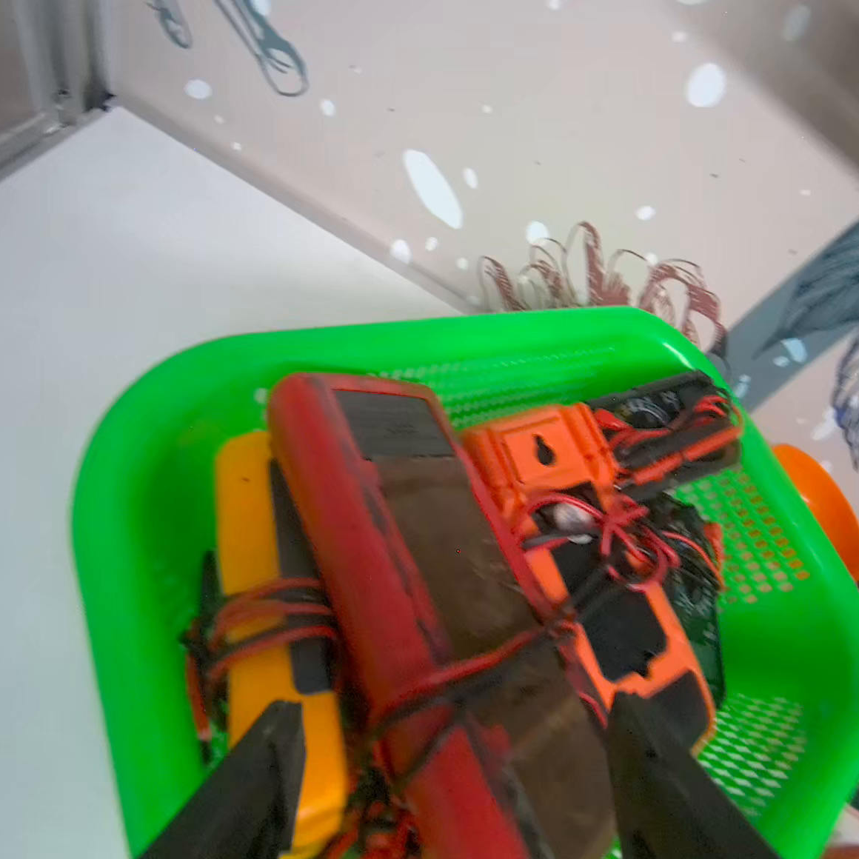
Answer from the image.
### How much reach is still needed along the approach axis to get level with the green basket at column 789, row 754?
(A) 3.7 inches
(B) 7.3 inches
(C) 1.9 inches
(A) 3.7 inches

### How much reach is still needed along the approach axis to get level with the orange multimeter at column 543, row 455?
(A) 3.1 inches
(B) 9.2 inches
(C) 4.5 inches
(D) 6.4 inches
(D) 6.4 inches

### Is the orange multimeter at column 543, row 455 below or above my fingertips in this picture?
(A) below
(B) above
(B) above

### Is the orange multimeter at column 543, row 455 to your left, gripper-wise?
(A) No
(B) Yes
(A) No

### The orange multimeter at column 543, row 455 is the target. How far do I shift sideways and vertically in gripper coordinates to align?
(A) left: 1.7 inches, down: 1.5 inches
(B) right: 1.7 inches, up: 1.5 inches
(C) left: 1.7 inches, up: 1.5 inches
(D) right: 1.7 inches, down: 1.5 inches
(D) right: 1.7 inches, down: 1.5 inches

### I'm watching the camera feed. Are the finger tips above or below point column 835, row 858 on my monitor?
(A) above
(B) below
(A) above

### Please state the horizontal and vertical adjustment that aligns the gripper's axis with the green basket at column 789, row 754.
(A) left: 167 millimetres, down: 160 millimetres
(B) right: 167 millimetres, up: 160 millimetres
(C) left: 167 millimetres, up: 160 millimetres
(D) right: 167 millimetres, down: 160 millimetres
(D) right: 167 millimetres, down: 160 millimetres

